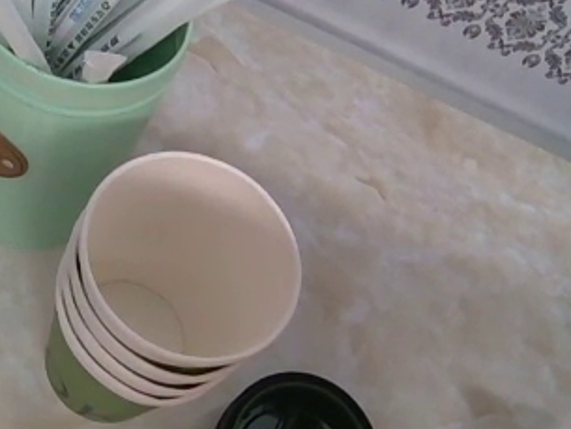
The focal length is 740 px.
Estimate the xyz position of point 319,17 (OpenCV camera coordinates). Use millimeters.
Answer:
(27, -164, 625)

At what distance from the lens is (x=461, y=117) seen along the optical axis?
24.91 inches

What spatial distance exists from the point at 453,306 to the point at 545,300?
8.9cm

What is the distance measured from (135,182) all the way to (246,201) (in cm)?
4.7

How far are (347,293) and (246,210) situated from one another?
0.666ft

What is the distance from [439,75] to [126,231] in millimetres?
413

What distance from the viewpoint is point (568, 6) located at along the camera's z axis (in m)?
0.594

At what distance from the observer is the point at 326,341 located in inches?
18.61

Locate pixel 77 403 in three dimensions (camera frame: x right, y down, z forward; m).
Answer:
(-0.100, 0.091, 0.347)

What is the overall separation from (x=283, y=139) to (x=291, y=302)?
0.266m

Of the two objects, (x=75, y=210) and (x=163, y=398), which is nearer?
(x=163, y=398)

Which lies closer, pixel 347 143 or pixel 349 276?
pixel 349 276

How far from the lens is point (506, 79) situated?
2.166 ft

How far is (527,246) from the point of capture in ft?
1.955

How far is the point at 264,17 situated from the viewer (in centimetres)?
58.7

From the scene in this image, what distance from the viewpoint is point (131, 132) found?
34.6cm

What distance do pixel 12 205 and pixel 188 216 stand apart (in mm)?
109

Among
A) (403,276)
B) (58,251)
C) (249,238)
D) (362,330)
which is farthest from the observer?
(403,276)

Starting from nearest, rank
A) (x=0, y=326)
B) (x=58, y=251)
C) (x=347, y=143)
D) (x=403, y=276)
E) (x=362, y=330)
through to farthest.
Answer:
1. (x=0, y=326)
2. (x=58, y=251)
3. (x=362, y=330)
4. (x=403, y=276)
5. (x=347, y=143)

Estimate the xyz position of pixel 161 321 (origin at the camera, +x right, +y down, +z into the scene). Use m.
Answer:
(-0.063, 0.054, 0.372)

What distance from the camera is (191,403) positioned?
1.354ft

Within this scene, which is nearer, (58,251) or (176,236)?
(176,236)

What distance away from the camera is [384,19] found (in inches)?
24.56
